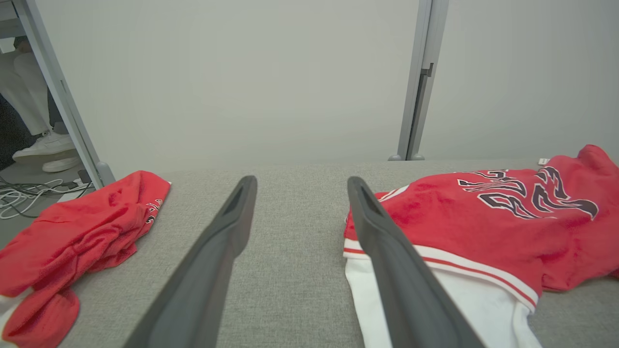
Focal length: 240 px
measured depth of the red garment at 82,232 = 23 cm
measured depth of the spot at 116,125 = 71 cm
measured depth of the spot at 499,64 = 60 cm
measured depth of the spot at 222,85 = 65 cm
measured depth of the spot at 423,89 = 65 cm
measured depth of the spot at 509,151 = 72 cm
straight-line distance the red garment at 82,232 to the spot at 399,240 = 30 cm
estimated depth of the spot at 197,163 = 77 cm
